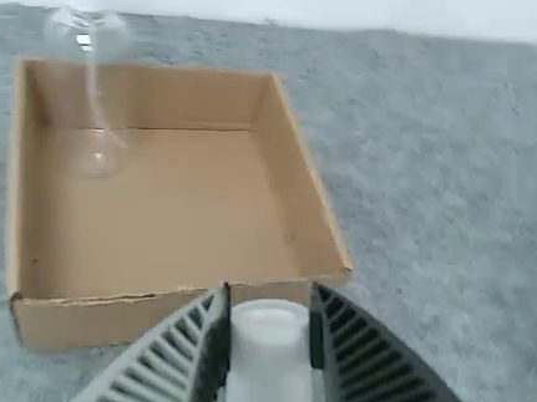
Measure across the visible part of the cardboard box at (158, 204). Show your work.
Physical size ≈ 16.0 cm
Opposite edges: (6, 204), (327, 204)
Apparent size = 327 − 6 = 321 px
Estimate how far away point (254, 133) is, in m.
0.412
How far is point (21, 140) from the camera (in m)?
0.297
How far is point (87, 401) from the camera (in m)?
0.092
